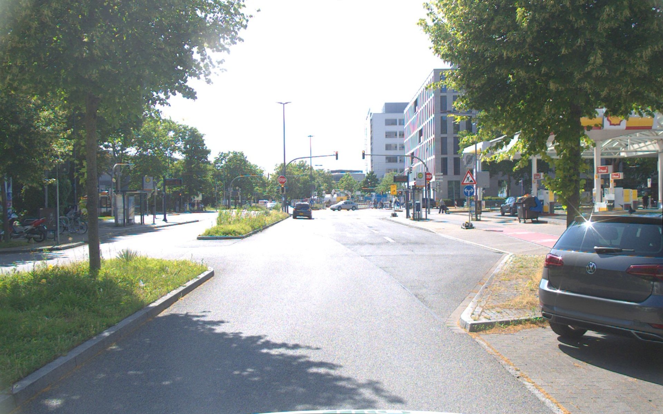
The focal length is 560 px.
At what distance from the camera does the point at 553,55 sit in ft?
27.3

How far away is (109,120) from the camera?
9469mm

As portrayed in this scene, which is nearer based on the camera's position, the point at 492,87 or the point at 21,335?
the point at 21,335

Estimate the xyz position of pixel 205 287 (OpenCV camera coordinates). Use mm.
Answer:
(-2313, 1410, 9799)

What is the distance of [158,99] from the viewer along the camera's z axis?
9.88 meters

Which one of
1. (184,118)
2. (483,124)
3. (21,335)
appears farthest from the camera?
(184,118)

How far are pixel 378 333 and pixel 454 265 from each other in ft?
25.0

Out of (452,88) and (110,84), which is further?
(452,88)

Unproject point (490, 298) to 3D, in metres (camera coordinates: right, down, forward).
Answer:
(2.29, 1.35, 8.34)

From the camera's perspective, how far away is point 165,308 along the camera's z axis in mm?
7811

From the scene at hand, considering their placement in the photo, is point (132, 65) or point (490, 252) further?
point (490, 252)

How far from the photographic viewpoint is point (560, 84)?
8062mm

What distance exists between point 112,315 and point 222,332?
137cm

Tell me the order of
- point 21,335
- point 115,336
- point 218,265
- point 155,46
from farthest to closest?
point 218,265
point 155,46
point 115,336
point 21,335

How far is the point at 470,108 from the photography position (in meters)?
9.68

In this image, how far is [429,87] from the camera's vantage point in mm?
11067

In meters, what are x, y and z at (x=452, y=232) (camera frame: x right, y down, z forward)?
(5.83, 1.37, 28.01)

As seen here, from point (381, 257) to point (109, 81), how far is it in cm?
950

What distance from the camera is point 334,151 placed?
59.6m

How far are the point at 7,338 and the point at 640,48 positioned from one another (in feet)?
29.7

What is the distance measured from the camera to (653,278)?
508cm

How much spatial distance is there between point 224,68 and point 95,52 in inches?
74.2

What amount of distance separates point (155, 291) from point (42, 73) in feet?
10.8
